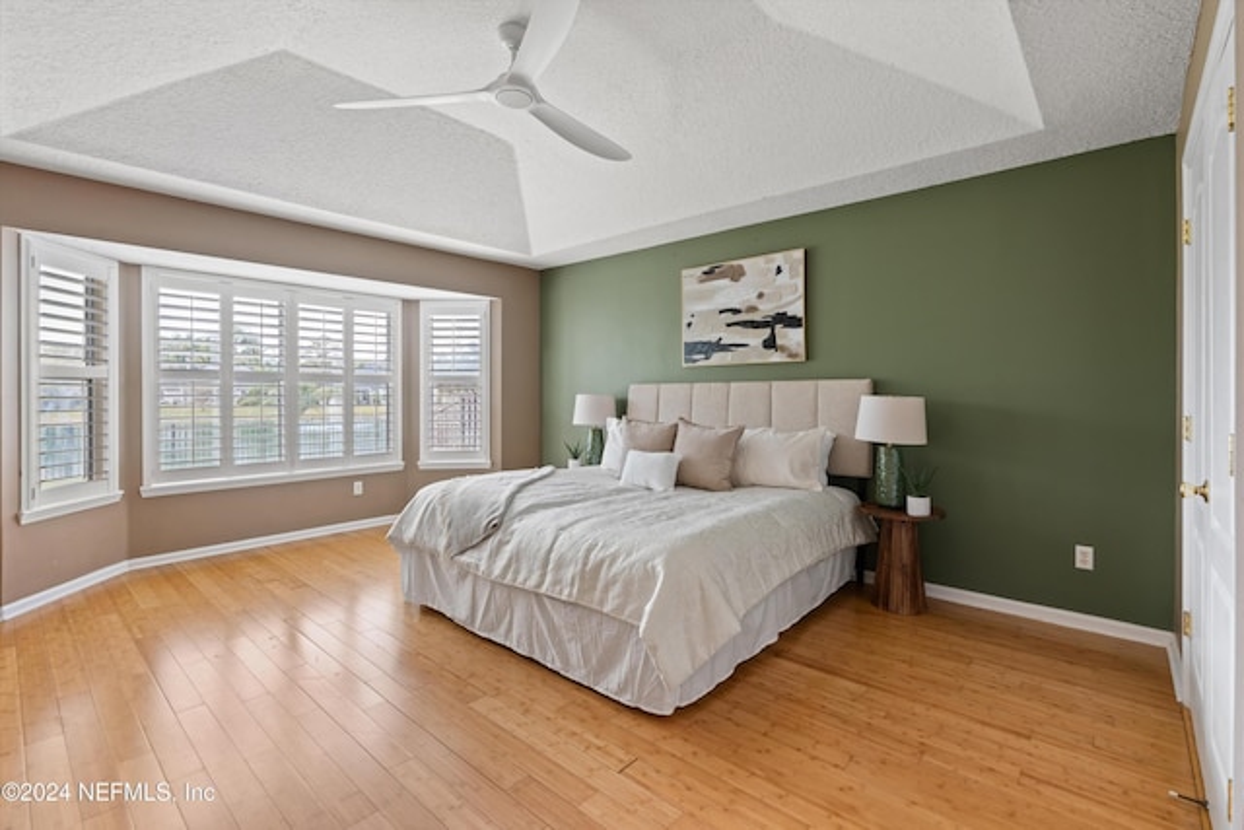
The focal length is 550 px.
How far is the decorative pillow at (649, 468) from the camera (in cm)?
358.2
